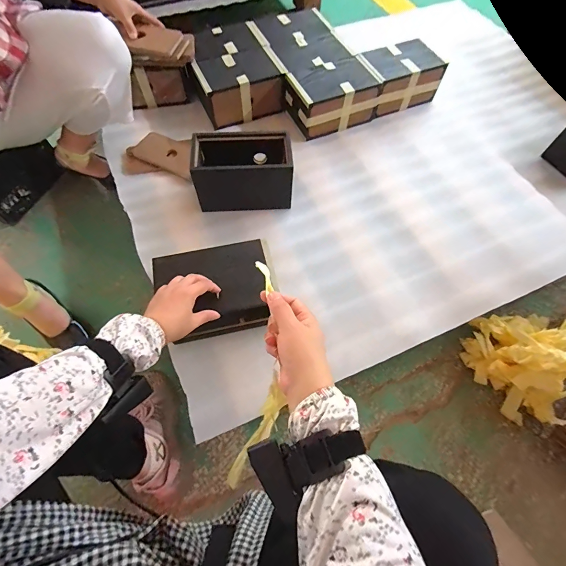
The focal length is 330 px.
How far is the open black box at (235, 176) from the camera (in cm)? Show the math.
Edges: (189, 171), (293, 171)
Actual size ≈ 23.9 cm
Apparent size = 293 − 189 = 104 px
Distance = focal length × actual size / apparent size = 330 × 23.9 / 104 = 75.8 cm
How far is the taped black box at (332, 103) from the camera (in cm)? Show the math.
Edges: (287, 109), (380, 84)
Actual size ≈ 26.7 cm
Apparent size = √((380 − 287)² + (109 − 84)²) = 96 px
Distance = focal length × actual size / apparent size = 330 × 26.7 / 96 = 91.8 cm
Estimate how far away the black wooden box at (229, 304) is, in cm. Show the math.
Edges: (153, 286), (269, 265)
Actual size ≈ 22.4 cm
Apparent size = √((269 − 153)² + (286 − 265)²) = 118 px
Distance = focal length × actual size / apparent size = 330 × 22.4 / 118 = 62.6 cm
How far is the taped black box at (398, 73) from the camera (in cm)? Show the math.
Edges: (359, 55), (447, 65)
Actual size ≈ 26.0 cm
Apparent size = √((447 − 359)² + (65 − 55)²) = 89 px
Distance = focal length × actual size / apparent size = 330 × 26.0 / 89 = 96.4 cm
